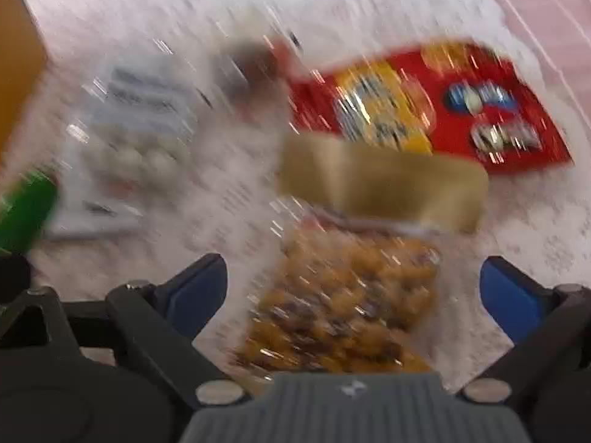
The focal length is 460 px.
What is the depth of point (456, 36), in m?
0.282
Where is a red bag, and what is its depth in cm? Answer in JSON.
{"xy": [454, 98], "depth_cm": 20.9}
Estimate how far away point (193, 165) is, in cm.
22.6
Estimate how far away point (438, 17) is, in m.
0.297
